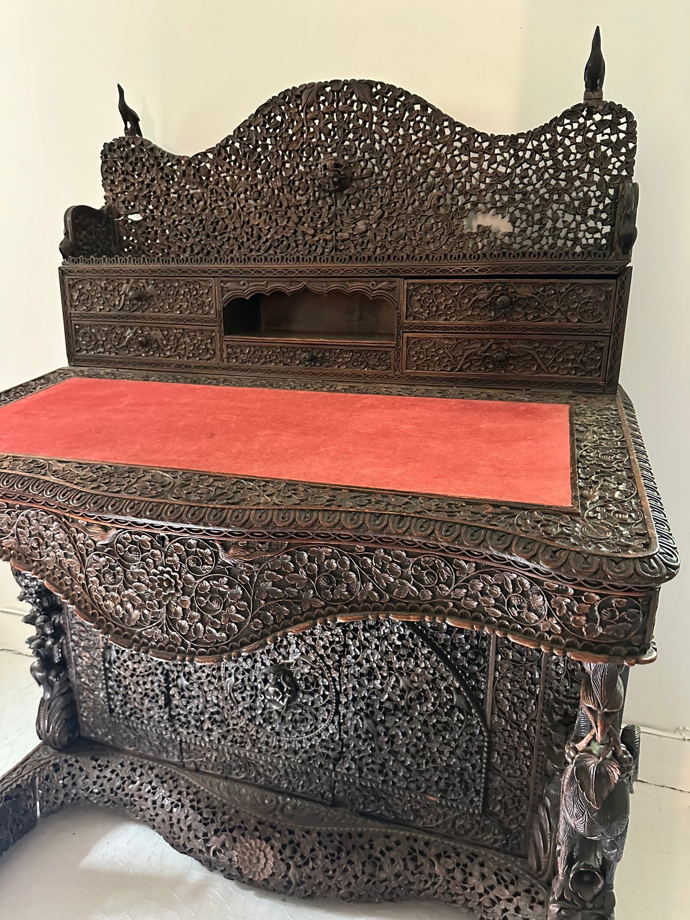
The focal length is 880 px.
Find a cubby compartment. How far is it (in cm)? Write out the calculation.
Position in the image: (311, 315)
Edge pixels: (223, 314), (394, 317)
Size in pixels = √((394 − 223)² + (317 − 314)²) = 171 px
Physical size ≈ 35.7 cm
Distance from the camera = focal length × physical size ÷ size in pixels = 880 × 35.7 ÷ 171 = 183.7 cm
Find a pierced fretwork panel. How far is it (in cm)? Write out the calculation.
Position in the image: (374, 183)
Edge pixels: (105, 190), (631, 172)
Size in pixels = √((631 − 105)² + (190 − 172)²) = 526 px
Physical size ≈ 100.0 cm
Distance from the camera = focal length × physical size ÷ size in pixels = 880 × 100.0 ÷ 526 = 167.3 cm
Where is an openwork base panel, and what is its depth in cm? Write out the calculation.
Position in the image: (351, 720)
Edge pixels: (78, 691), (564, 743)
Size in pixels = √((564 − 78)² + (743 − 691)²) = 489 px
Physical size ≈ 91.7 cm
Distance from the camera = focal length × physical size ÷ size in pixels = 880 × 91.7 ÷ 489 = 165.0 cm
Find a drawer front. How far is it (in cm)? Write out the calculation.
Position in the image: (510, 302)
Edge pixels: (405, 302), (613, 302)
Size in pixels = 613 − 405 = 208 px
Physical size ≈ 37.6 cm
Distance from the camera = focal length × physical size ÷ size in pixels = 880 × 37.6 ÷ 208 = 159.1 cm
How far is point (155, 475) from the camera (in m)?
1.268
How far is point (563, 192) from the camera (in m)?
1.592
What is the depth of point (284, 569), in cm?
120.9
